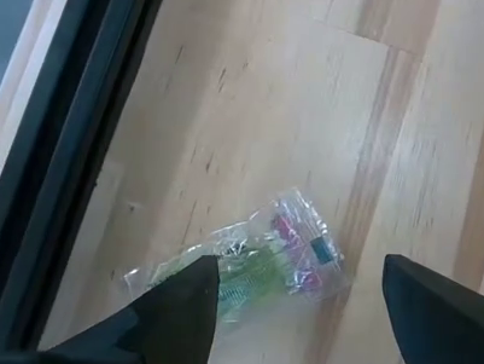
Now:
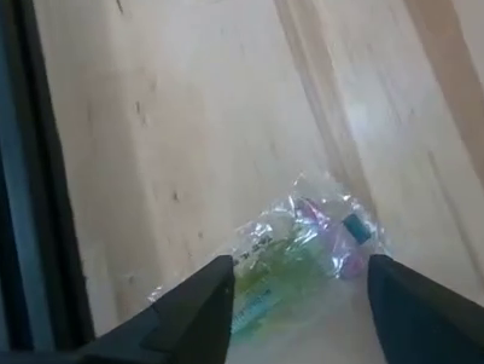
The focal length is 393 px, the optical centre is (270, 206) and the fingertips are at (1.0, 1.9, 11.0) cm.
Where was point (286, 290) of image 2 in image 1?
[252, 292]
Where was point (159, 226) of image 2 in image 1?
[181, 181]
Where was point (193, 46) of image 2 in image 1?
[298, 53]
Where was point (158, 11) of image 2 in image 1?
[288, 5]
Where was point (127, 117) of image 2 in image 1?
[209, 76]
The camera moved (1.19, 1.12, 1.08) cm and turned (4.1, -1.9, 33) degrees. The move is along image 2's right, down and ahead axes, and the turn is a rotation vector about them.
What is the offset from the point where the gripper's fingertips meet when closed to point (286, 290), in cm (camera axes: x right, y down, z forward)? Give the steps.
Match in image 1: (252, 292)
Lens distortion: small
Without the rotation = (252, 292) rotated by (-4.1, 1.9, -33) degrees = (323, 313)
Shift in x = 323 - 286 = 37 px
Pixels from centre = 323 - 270 = 53 px
Depth = (focal length · move right - pixels from centre · move ahead) / shift = (393 · 1.19 - 53 · 1.08) / 37 = (467.67 - 57.24) / 37 = 410.43 / 37 = 11.1 cm
Right of the camera = (x - centre x) · depth / focal length = (286 - 270) · 11.1 / 393 = 0.5 cm
Down from the camera = (y - centre y) · depth / focal length = (290 - 206) · 11.1 / 393 = 2.4 cm
From the fingertips = (right, down, depth) - fingertips = (0.5, 2.4, 11.1) - (1.0, 1.9, 11.0) = (-0.5, 0.5, 0.1) cm
Between the fingers? yes
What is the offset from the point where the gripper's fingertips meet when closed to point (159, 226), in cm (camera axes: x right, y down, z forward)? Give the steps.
Match in image 1: (181, 181)
Lens distortion: small
Without the rotation = (181, 181) rotated by (-4.1, 1.9, -33) degrees = (202, 256)
Shift in x = 202 - 159 = 43 px
Pixels from centre = 202 - 270 = -68 px
Depth = (focal length · move right - pixels from centre · move ahead) / shift = (393 · 1.19 - (-68) · 1.08) / 43 = (467.67 - (-73.44)) / 43 = 541.11 / 43 = 12.6 cm
Right of the camera = (x - centre x) · depth / focal length = (159 - 270) · 12.6 / 393 = -3.6 cm
Down from the camera = (y - centre y) · depth / focal length = (226 - 206) · 12.6 / 393 = 0.6 cm
From the fingertips = (right, down, depth) - fingertips = (-3.6, 0.6, 12.6) - (1.0, 1.9, 11.0) = (-4.6, -1.3, 1.6) cm
Between the fingers? no
